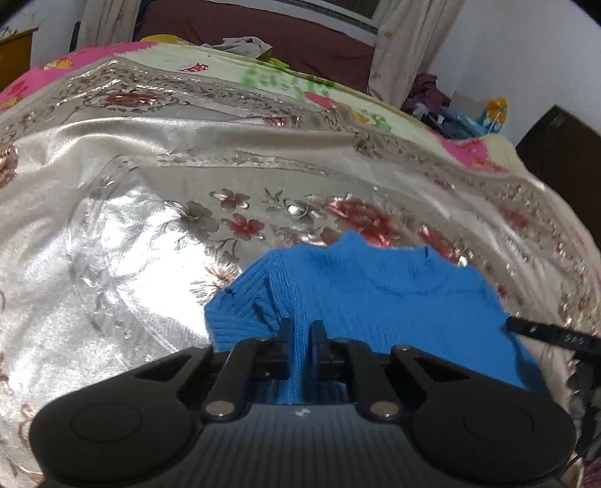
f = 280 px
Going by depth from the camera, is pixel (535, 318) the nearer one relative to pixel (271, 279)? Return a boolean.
false
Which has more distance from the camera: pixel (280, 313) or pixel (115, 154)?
pixel (115, 154)
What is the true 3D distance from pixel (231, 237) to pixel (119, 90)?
17.0 inches
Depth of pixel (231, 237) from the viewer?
9.0 inches
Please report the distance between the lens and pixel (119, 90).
14.4 inches
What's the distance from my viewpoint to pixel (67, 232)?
6.4 inches
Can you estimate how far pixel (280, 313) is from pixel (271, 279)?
1.1 inches
